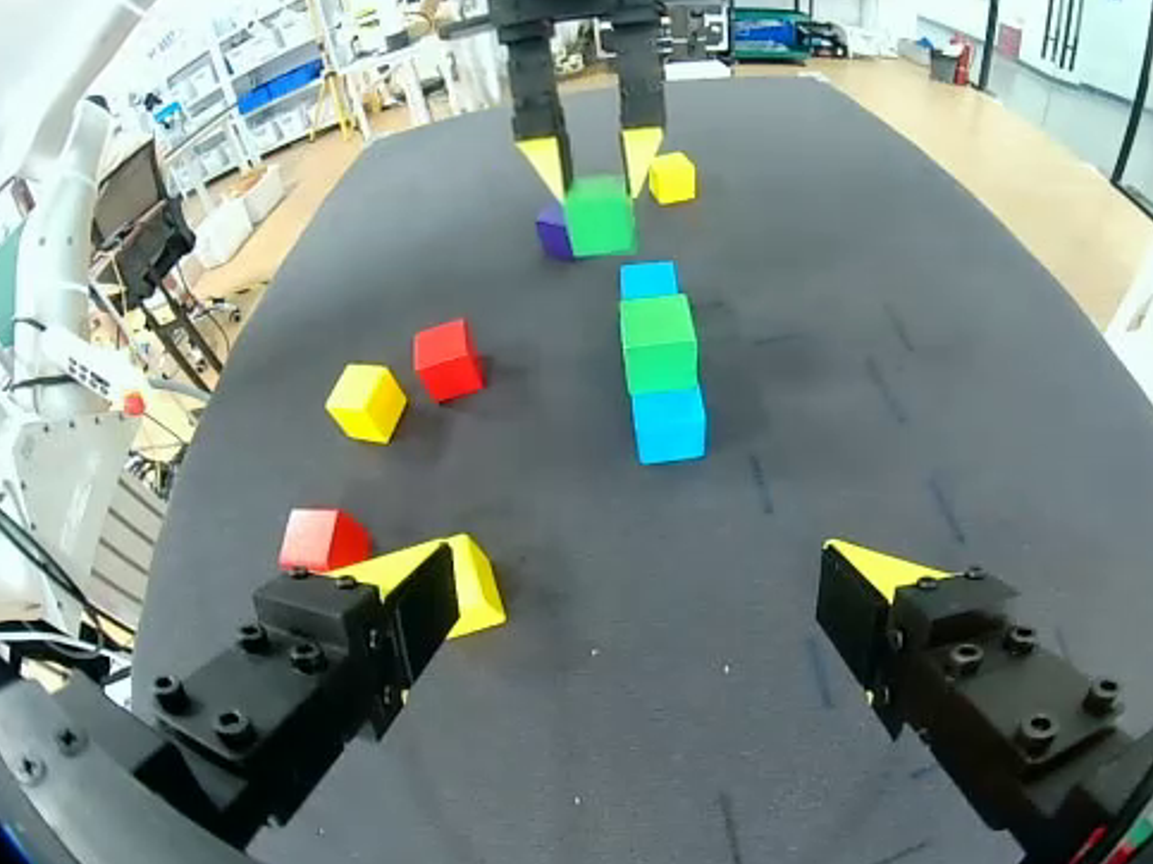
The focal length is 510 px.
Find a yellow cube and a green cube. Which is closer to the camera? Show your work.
Yellow cube: pixel (366, 402), depth ≈ 22.9 cm
Green cube: pixel (657, 335), depth ≈ 20.4 cm
Comparison: 20.4 < 22.9
Answer: green cube
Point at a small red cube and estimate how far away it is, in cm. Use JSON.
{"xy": [445, 363], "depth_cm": 24.8}
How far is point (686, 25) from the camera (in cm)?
205.6
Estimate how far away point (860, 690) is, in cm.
15.4
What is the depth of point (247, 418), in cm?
26.4
